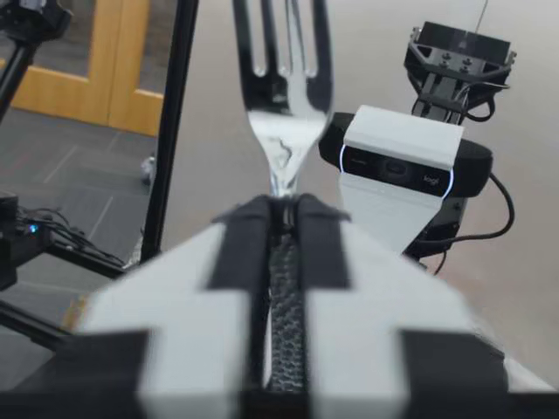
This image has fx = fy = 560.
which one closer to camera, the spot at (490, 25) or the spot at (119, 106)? spot at (490, 25)
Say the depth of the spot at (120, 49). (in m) 2.717
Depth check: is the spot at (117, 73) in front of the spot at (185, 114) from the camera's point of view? no
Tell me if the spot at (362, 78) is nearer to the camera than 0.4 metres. no
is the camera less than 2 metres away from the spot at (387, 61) yes
